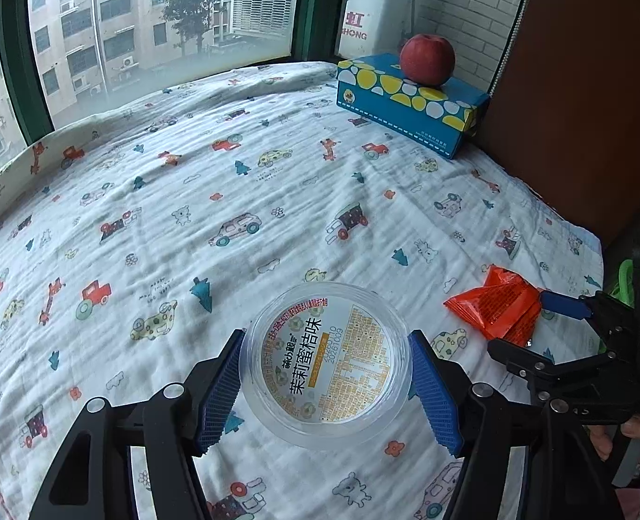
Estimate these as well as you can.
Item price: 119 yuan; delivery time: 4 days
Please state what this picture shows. Black gripper jaws with blue pads are positioned around a round, clear-lidded container on a white cloth printed with vehicles, animals and trees.
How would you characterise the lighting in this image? Bright, with daylight from the window
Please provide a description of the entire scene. A white cloth patterned with small vehicles, animals and trees covers a surface beside a window, through which a building is visible. A gripper with blue pads surrounds a round, labelled container, while another black gripper with a blue pad is near a shiny red-orange packet on the right. At the back, a red apple rests on a blue and yellow box.
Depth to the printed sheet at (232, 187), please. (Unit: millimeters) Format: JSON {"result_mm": 297}
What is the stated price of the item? The stated price of the item is 119 yuan.
